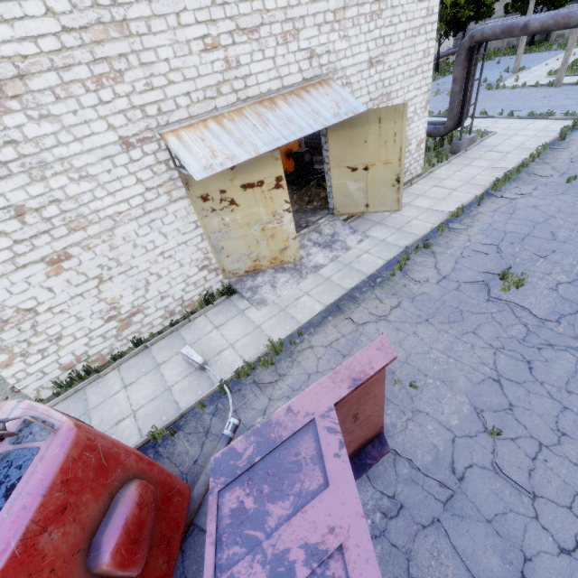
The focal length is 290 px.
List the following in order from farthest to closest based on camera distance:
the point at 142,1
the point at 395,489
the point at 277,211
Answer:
the point at 277,211, the point at 142,1, the point at 395,489

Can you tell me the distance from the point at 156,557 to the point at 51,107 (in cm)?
856

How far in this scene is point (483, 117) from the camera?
20078 millimetres

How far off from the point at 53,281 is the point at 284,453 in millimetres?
7607

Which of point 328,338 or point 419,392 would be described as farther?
point 328,338

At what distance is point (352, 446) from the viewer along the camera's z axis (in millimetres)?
5312

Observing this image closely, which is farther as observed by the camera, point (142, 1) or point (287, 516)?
point (142, 1)

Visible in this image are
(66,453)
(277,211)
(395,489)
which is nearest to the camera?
(66,453)

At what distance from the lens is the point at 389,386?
6684 mm

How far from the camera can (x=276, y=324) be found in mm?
8938

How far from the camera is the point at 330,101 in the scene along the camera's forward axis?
29.7 feet

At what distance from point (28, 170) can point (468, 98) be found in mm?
18572

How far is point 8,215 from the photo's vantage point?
637 cm

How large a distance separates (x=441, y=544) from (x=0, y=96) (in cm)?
1119

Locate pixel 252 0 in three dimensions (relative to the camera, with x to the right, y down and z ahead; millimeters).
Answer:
(-945, -7453, 7465)

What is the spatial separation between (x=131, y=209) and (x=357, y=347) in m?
7.07

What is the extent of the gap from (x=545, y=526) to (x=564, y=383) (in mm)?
2906

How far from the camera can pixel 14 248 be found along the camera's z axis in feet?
21.9

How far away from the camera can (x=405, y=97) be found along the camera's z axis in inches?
484

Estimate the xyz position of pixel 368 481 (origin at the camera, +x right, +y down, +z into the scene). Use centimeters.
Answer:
(148, 357, 535)

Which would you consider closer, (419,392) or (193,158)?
(419,392)

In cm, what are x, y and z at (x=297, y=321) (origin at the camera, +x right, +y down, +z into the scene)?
(26, 99, 888)

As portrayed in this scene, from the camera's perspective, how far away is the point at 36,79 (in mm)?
5789
